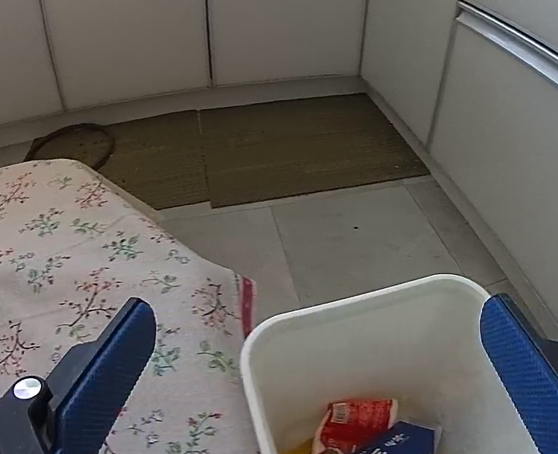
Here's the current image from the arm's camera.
Which is closer to the camera if you compare the white bin near (x=458, y=291) and the woven mat near (x=300, y=149)? Return JSON.
Answer:
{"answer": "white bin"}
Looking at this photo, would you say the point at (x=125, y=112) is nearer to the camera than the point at (x=497, y=205)? Return JSON.
Answer:
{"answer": false}
Which is farther from the spot the photo was taken from, the point at (x=362, y=394) or the point at (x=436, y=83)? Return JSON.
Answer:
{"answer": "point at (x=436, y=83)"}
Checking: how far is the red packet near (x=352, y=419) from my camera right now? Answer in inches. Roughly is fine. Return JSON.
Answer:
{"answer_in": 18}
What's the distance from my viewpoint to the point at (x=216, y=243)? Answer in inches. Roughly is fine. Return JSON.
Answer:
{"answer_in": 30}
Please compute the straight-line distance between the red packet near (x=352, y=419) and the white bin near (x=458, y=291). Answer in inches. Roughly is fine. Return JSON.
Answer:
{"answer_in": 9}
depth of the point at (x=238, y=374)
Answer in inches. Roughly is fine. Return JSON.
Answer:
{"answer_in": 12}
